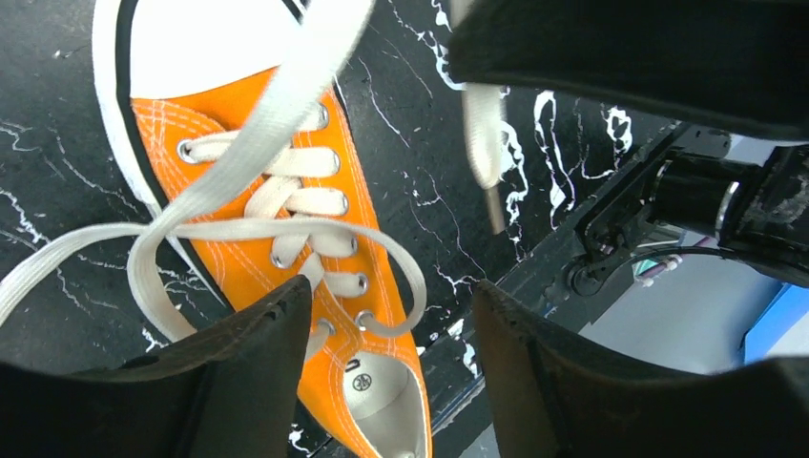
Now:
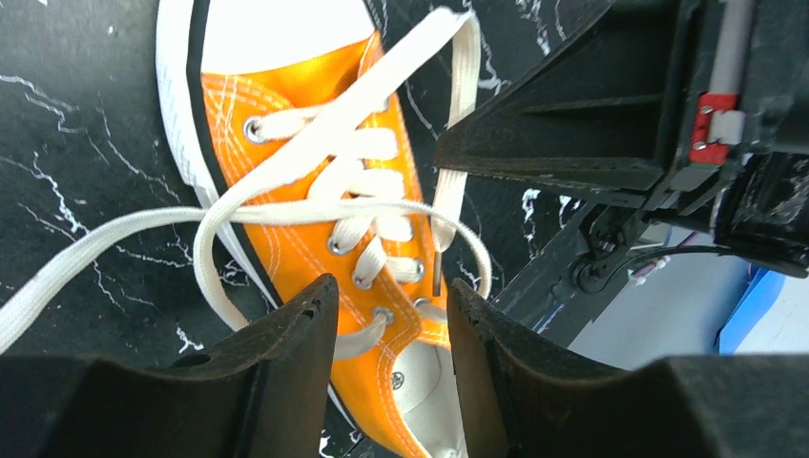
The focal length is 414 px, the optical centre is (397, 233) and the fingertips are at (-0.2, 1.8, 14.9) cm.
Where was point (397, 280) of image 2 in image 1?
[335, 295]
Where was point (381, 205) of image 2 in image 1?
[313, 224]
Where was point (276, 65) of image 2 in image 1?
[200, 90]
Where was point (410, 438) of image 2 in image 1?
[363, 442]
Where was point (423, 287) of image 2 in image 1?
[367, 300]
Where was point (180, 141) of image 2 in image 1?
[122, 161]
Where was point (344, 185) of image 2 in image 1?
[280, 204]
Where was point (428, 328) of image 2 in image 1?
[373, 341]
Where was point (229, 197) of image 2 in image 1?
[166, 215]
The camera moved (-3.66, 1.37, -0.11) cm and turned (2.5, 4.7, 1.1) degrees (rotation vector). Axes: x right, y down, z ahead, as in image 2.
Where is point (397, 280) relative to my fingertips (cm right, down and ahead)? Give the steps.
In image 1: (335, 295)
Lens distortion: small
Without the rotation = (335, 295) rotated by (-2.5, -4.7, -1.1) degrees = (301, 316)
Disparity in x = 301 − 397 = -96 px
Pixels from centre = 301 − 397 = -96 px
Depth = (focal length × move right − pixels from centre × move ahead) / disparity = (414 × (-3.66) − (-96) × (-0.11)) / (-96) = (-1515.24 − 10.56) / (-96) = -1525.8 / (-96) = 15.9 cm
Right of the camera = (x − centre x) × depth / focal length = (397 − 397) × 15.9 / 414 = 0.0 cm
Down from the camera = (y − centre y) × depth / focal length = (280 − 233) × 15.9 / 414 = 1.8 cm
From the fingertips = (right, down, depth) − fingertips = (0.0, 1.8, 15.9) − (-0.2, 1.8, 14.9) = (0.2, 0.0, 1.0) cm
Between the fingers? maybe
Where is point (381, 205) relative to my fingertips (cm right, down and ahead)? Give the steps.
In image 1: (313, 224)
Lens distortion: small
Without the rotation = (313, 224) rotated by (-2.5, -4.7, -1.1) degrees = (277, 244)
Disparity in x = 277 − 381 = -104 px
Pixels from centre = 277 − 397 = -120 px
Depth = (focal length × move right − pixels from centre × move ahead) / disparity = (414 × (-3.66) − (-120) × (-0.11)) / (-104) = (-1515.24 − 13.2) / (-104) = -1528.44 / (-104) = 14.7 cm
Right of the camera = (x − centre x) × depth / focal length = (381 − 397) × 14.7 / 414 = -0.6 cm
Down from the camera = (y − centre y) × depth / focal length = (205 − 233) × 14.7 / 414 = -1.0 cm
From the fingertips = (right, down, depth) − fingertips = (-0.6, -1.0, 14.7) − (-0.2, 1.8, 14.9) = (-0.4, -2.8, -0.2) cm
Between the fingers? no
